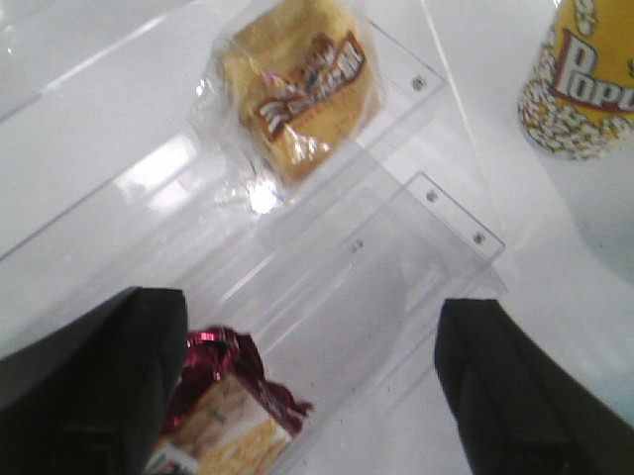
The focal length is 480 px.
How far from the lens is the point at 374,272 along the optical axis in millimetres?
360

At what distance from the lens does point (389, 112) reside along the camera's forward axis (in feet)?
1.379

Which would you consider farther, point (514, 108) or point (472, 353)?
point (514, 108)

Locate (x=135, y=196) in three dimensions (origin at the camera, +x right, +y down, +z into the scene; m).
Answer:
(-0.145, -0.015, 0.388)

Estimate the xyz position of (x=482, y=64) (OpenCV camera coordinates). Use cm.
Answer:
(14.8, -13.6, 43.9)

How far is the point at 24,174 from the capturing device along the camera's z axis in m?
0.398

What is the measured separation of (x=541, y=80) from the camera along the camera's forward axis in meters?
0.361

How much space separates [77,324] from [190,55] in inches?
15.76

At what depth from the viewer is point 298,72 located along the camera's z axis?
215 millimetres

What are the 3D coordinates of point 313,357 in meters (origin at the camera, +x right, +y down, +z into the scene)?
(-0.003, 0.098, 0.334)

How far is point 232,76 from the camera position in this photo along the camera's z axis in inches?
8.73

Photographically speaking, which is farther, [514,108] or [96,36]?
[96,36]

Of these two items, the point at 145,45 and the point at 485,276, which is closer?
the point at 485,276

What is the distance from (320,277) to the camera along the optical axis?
1.176 feet

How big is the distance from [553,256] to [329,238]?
166 mm

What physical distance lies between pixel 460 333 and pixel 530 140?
351mm

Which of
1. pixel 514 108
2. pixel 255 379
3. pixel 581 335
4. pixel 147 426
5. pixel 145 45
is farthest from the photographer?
pixel 145 45

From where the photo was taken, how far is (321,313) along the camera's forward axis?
1.138ft

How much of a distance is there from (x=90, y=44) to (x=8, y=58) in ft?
0.246

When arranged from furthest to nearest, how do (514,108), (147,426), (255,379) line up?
(514,108) > (255,379) > (147,426)

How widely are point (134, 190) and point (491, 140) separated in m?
0.295

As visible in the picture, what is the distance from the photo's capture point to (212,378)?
0.695 ft

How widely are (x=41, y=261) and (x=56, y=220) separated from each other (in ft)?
0.112
